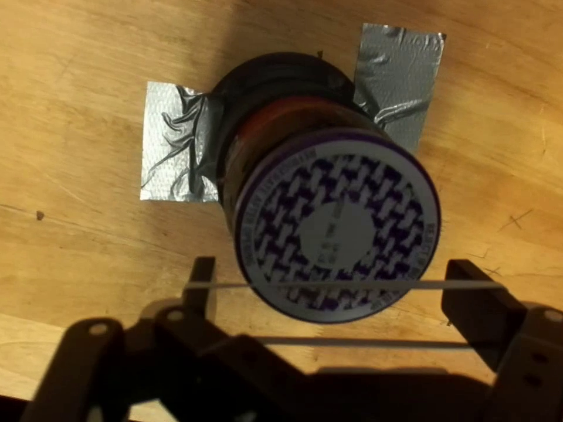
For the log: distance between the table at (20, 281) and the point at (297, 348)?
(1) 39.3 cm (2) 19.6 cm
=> (2) 19.6 cm
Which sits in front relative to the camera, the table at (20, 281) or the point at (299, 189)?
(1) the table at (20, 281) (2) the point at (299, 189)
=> (2) the point at (299, 189)
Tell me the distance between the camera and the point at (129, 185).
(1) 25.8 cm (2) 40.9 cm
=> (1) 25.8 cm
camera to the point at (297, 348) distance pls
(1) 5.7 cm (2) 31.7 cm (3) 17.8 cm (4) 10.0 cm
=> (2) 31.7 cm
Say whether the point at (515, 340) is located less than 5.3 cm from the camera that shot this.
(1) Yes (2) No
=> (2) No
